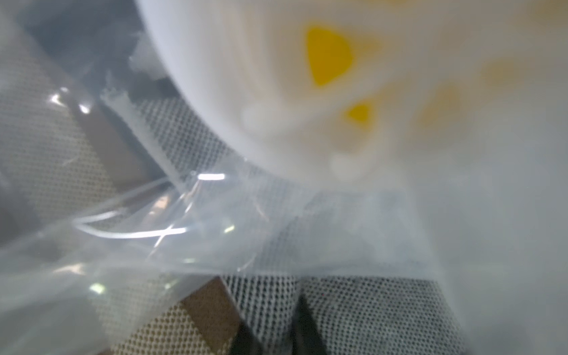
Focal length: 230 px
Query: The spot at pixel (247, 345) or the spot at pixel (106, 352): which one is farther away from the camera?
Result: spot at pixel (106, 352)
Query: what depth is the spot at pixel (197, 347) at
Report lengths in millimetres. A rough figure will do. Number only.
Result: 95
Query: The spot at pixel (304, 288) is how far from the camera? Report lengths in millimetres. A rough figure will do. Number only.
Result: 89
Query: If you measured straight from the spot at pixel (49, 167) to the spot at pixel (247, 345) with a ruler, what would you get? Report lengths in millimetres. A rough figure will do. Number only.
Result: 93
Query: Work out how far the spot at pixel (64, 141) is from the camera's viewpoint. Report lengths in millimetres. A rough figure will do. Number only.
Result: 82
